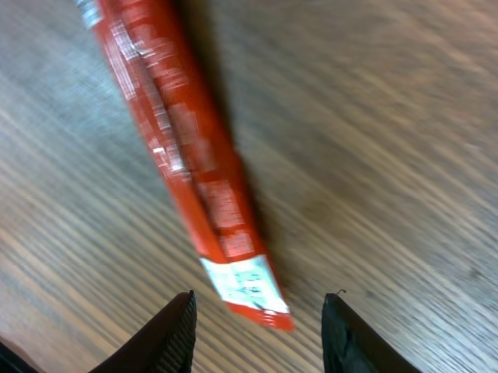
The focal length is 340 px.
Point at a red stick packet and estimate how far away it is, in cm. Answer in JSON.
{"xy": [133, 25], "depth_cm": 9.3}
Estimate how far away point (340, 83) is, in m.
0.090
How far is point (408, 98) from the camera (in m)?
0.085
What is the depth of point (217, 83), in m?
0.103
